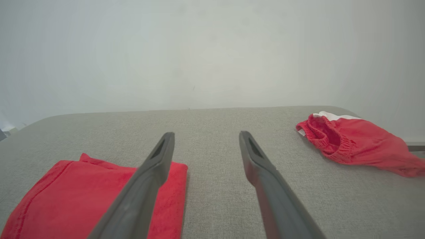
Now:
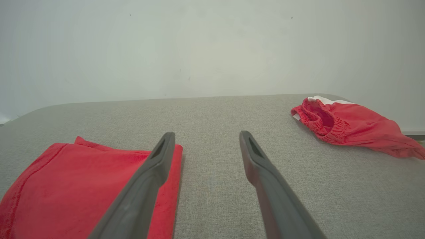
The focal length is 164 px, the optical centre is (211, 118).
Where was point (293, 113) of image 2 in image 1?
[298, 128]
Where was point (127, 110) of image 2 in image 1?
[131, 122]
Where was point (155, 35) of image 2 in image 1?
[160, 47]
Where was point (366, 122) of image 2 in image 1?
[373, 141]
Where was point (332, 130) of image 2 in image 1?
[339, 149]
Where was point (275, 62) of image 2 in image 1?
[279, 74]
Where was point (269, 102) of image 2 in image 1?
[274, 116]
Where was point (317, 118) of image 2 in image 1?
[323, 136]
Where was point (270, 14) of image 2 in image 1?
[274, 28]
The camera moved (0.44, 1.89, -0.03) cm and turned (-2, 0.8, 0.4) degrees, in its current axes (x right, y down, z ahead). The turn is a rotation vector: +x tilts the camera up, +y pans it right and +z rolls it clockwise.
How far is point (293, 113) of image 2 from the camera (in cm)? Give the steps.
Same point in image 1: (298, 128)
Lens distortion: small
Corrected for the turn = (298, 128) rotated by (2, -0.8, -0.4) degrees = (295, 122)
Shift in y = 122 − 113 = 9 px, too small to triangulate
Estimated depth ≈ 33.1 cm
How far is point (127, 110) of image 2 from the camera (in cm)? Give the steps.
Same point in image 1: (131, 122)
Lens distortion: small
Corrected for the turn = (131, 122) rotated by (2, -0.8, -0.4) degrees = (128, 117)
Shift in y = 117 − 110 = 7 px, too small to triangulate
Estimated depth ≈ 38.9 cm
